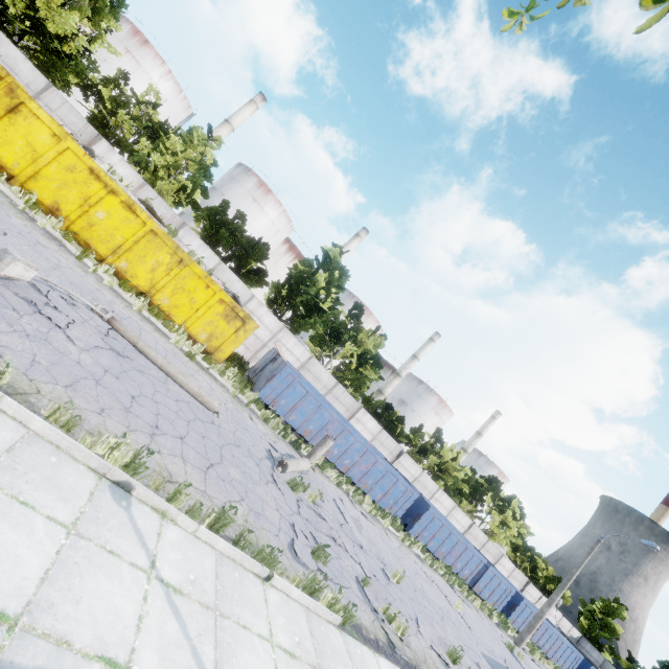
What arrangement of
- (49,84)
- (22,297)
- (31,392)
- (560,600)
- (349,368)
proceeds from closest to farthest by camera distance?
1. (31,392)
2. (22,297)
3. (49,84)
4. (349,368)
5. (560,600)

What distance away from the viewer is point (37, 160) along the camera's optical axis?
11734mm

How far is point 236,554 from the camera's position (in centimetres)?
519

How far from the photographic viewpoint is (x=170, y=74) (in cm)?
4388

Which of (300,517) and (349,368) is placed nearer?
(300,517)

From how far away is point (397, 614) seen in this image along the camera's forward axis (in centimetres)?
896

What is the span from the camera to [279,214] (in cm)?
5091

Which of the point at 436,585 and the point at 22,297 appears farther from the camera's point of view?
the point at 436,585

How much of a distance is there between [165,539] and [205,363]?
9.48m

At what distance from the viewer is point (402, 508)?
1986 centimetres

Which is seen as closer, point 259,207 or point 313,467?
point 313,467

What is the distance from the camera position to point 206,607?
13.3ft

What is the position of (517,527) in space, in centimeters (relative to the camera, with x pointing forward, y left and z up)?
(3750, -2057, -2162)

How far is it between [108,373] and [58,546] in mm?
4114

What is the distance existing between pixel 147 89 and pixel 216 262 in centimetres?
1258

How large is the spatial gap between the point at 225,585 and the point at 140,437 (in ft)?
9.14

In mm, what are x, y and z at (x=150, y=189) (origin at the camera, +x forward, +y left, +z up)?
(19188, 10583, 8305)

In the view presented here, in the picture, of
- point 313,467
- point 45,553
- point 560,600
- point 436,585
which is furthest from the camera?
point 560,600

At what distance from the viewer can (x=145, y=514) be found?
4480mm

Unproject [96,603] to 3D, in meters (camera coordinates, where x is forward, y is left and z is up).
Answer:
(3.10, 2.21, -2.50)

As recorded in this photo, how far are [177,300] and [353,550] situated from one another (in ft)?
37.2

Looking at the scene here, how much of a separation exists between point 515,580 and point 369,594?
124ft

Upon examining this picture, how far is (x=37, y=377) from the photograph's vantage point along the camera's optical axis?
4.90 m
